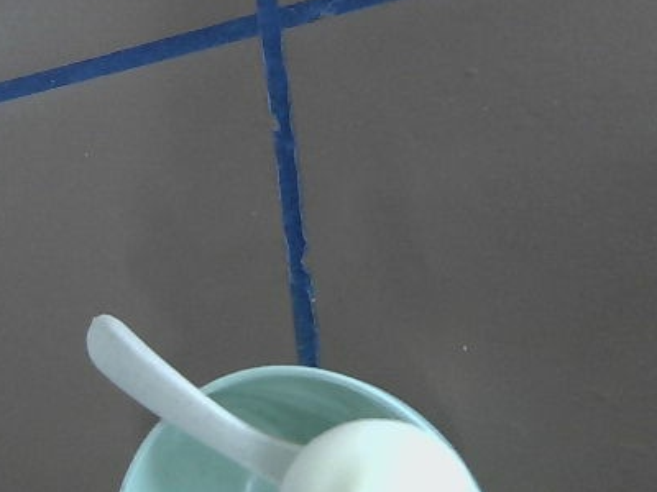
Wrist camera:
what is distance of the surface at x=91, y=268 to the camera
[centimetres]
That's 35 centimetres.
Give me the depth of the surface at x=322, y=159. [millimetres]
The camera is 309 millimetres from the surface at x=322, y=159.
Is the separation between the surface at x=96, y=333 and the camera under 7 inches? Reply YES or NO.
NO.
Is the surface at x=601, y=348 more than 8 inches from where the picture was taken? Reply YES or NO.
YES.
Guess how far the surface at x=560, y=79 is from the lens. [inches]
11 inches, roughly.
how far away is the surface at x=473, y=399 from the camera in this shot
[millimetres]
Approximately 286 millimetres.
